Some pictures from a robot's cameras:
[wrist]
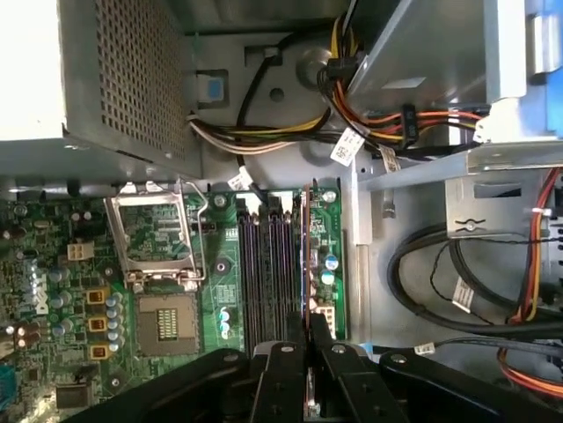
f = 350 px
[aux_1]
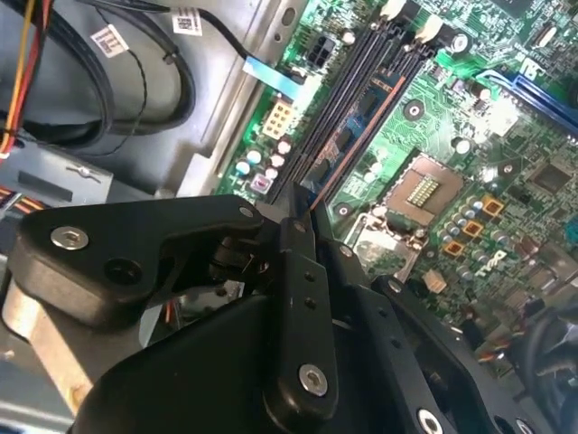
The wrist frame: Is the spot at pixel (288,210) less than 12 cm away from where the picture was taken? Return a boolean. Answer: false
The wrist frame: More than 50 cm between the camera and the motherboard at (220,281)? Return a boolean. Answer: false
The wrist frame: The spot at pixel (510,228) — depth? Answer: 18.7 cm
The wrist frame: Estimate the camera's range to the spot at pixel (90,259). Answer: 23.0 cm
